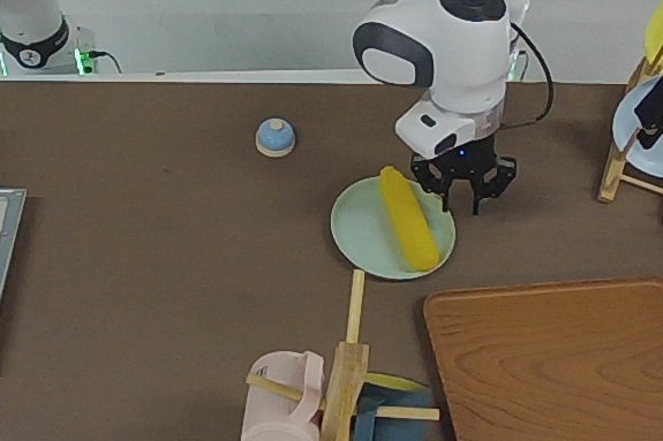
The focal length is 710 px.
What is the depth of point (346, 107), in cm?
121.4
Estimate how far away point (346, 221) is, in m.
1.07
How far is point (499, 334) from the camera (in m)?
0.96
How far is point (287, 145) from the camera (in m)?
1.15
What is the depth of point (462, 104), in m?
0.81
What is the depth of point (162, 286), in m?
1.01
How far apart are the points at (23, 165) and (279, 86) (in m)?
0.45
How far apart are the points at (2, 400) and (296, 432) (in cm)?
42.5
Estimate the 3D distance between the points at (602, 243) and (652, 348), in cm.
17.0
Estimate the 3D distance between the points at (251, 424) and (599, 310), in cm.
56.8
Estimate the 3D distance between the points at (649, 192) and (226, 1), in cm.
114.5
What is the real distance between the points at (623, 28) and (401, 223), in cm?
132.9
